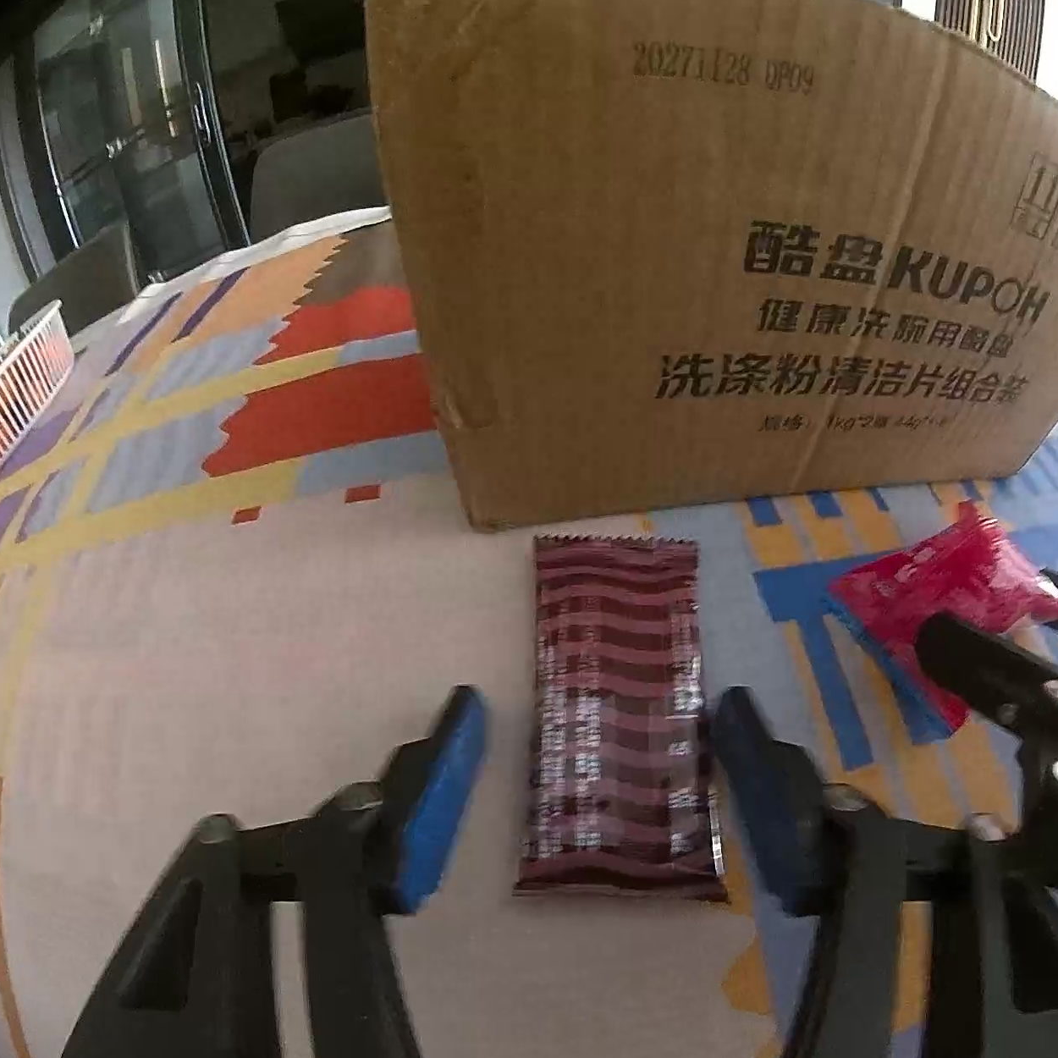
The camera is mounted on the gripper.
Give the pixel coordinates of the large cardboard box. 734,272
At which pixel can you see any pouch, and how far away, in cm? 935,603, 12.4 cm
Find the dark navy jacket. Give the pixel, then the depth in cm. There isn't a dark navy jacket in this view.
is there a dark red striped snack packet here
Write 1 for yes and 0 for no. 1
